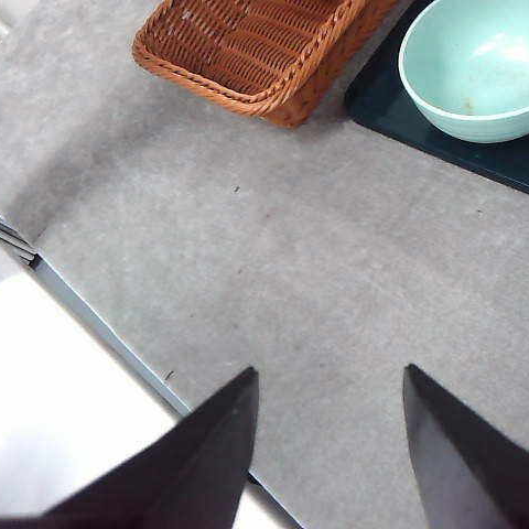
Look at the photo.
wrist-cam gripper alignment to the teal bowl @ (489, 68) - right: 11.8 cm; up: 7.2 cm
tip-to-basket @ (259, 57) offset - left: 6.3 cm; up: 8.2 cm; forward: 38.8 cm
jaw tips to the teal bowl forward along the gripper's pointing direction - 29.0 cm
